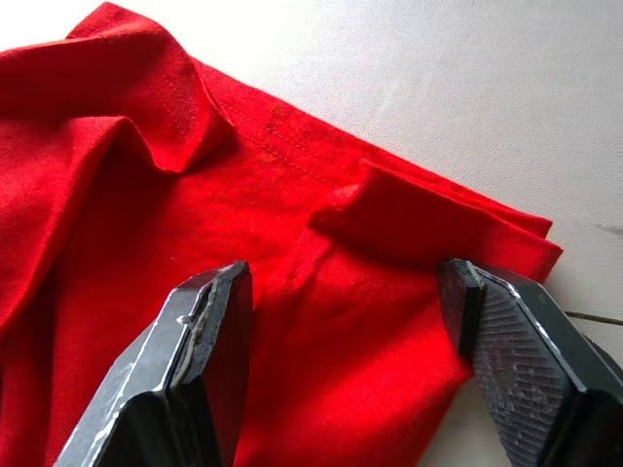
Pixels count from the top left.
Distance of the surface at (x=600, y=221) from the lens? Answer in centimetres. Around 10.2 centimetres.
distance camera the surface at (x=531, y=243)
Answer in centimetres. Around 9.7 centimetres.
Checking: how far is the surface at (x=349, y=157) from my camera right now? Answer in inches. Around 4.7 inches.
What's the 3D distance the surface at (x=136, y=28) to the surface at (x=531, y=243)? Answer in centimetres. Around 14.9 centimetres.
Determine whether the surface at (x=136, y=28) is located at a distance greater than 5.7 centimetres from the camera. Yes.
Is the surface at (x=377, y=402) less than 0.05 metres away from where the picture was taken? No.
